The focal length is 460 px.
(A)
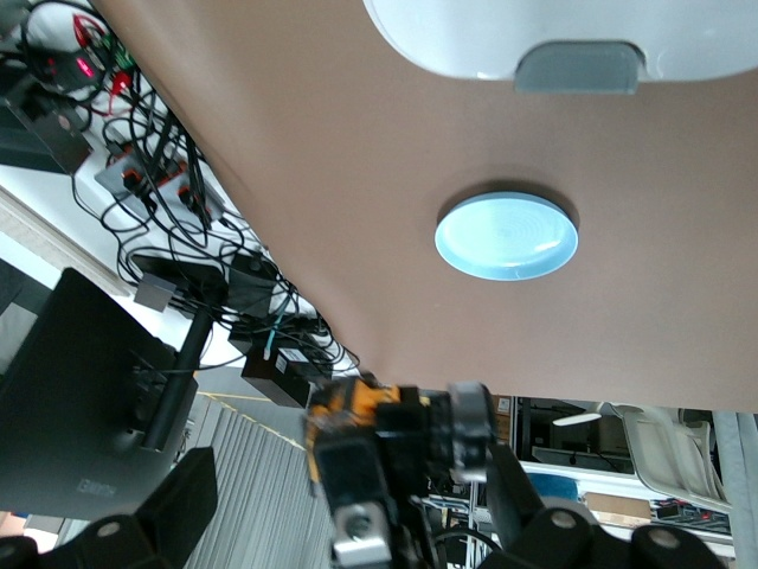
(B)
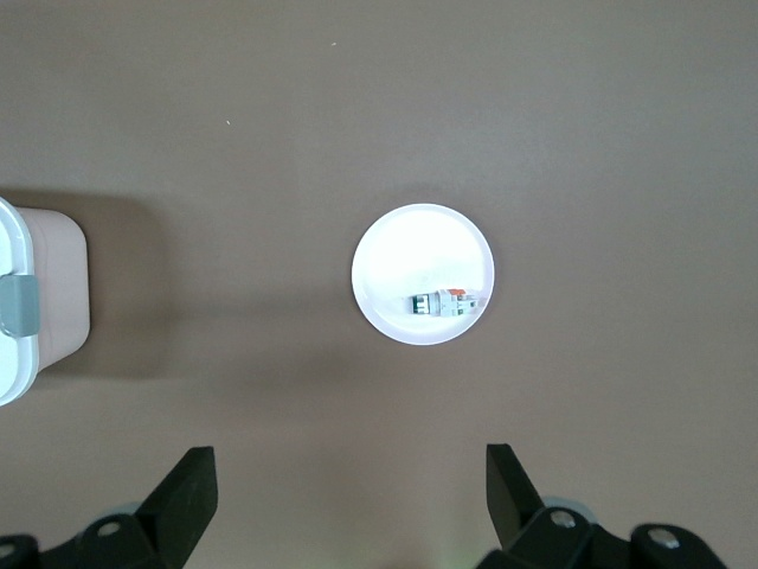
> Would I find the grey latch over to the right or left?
left
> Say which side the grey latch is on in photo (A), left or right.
right
